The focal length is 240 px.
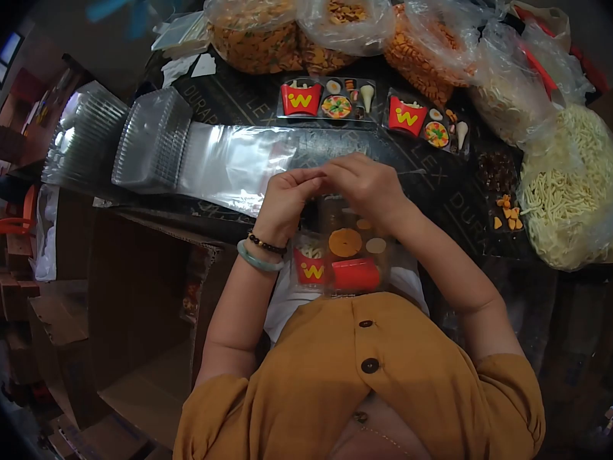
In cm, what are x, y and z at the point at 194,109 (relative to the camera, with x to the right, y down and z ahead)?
(-26.7, -28.3, 45.9)

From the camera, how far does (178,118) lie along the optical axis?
397 millimetres

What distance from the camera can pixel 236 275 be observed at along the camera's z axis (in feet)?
1.03

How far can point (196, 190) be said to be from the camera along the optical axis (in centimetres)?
43.1

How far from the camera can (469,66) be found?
30.5 cm

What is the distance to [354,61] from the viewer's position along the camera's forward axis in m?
0.42

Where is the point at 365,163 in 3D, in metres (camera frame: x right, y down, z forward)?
(0.075, -0.084, 0.285)

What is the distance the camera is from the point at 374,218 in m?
0.29

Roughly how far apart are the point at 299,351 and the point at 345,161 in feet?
0.80

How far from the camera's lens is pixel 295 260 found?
46.7cm

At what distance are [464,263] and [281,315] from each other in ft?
1.19

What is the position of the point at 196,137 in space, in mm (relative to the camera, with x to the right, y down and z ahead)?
(-244, -201, 449)

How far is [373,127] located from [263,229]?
30.1 centimetres

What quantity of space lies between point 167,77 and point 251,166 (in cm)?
42.5

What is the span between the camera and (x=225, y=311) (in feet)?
1.02

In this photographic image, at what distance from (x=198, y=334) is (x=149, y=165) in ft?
1.05

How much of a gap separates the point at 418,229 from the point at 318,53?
0.41 meters

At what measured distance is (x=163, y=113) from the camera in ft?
1.13
